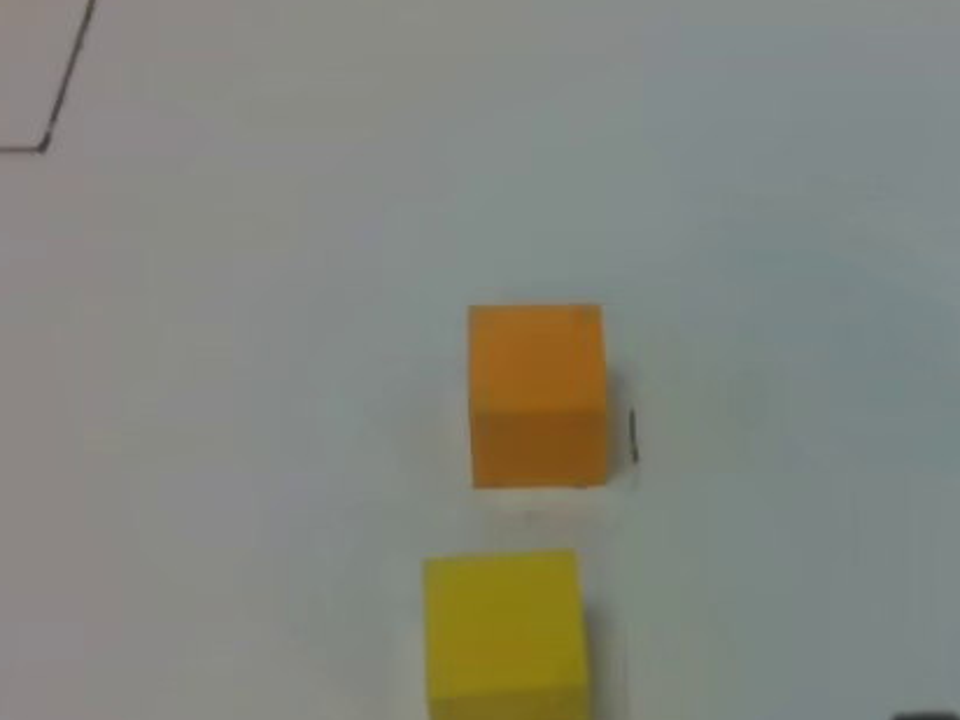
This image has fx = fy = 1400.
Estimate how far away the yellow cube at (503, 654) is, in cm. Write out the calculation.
Real size: about 3.9 cm
Edges: (427, 661), (585, 648)
Size in pixels = sqrt((585 - 427)^2 + (661 - 648)^2) = 159 px
Depth = focal length * real size / size in pixels = 1400 * 3.9 / 159 = 34.3 cm
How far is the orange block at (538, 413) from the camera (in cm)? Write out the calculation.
Real size: about 5.3 cm
Edges: (538, 306), (538, 485)
Size in pixels = 485 - 306 = 179 px
Depth = focal length * real size / size in pixels = 1400 * 5.3 / 179 = 41.5 cm
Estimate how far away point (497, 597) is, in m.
0.356
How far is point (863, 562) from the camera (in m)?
0.414
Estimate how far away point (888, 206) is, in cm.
51.4
